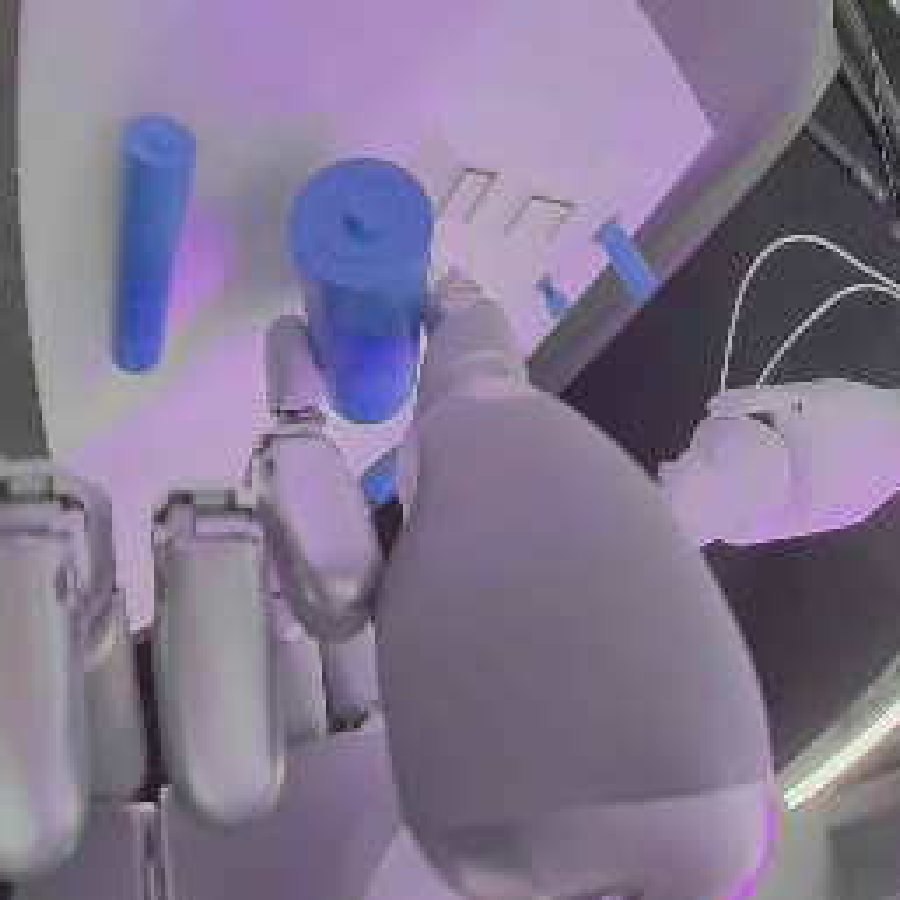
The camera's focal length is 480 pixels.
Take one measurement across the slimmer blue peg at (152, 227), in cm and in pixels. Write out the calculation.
Physical size ≈ 4.7 cm
Endpoints: (145, 373), (159, 118)
Size in pixels = √((159 − 145)² + (373 − 118)²) = 255 px
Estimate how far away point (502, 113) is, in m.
0.140
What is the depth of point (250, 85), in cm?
8.4
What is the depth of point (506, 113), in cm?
14.1
